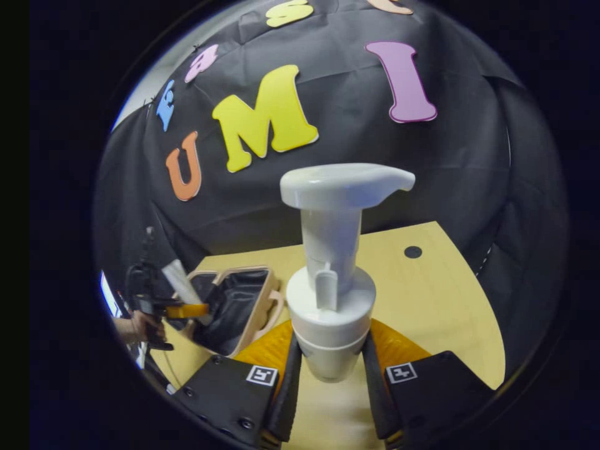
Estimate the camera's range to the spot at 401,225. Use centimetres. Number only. 68.3
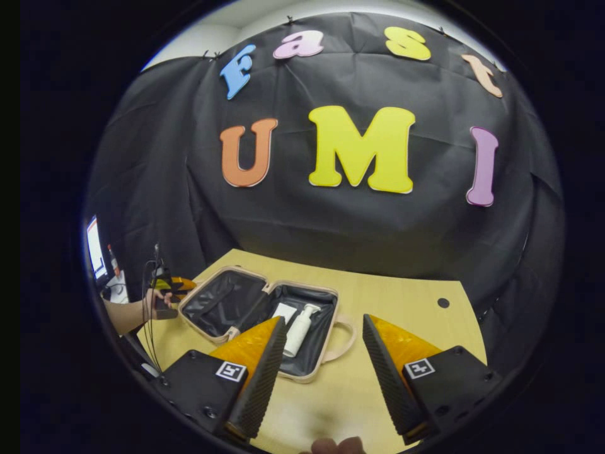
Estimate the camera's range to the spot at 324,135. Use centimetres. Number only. 69.4
